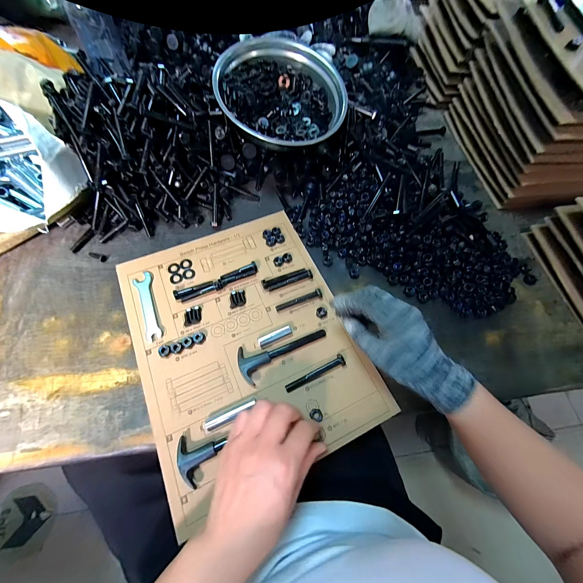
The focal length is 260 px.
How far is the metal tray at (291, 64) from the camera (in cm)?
44.4
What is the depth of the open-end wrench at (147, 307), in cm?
39.5
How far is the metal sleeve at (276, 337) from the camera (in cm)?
37.7
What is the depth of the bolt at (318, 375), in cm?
35.7
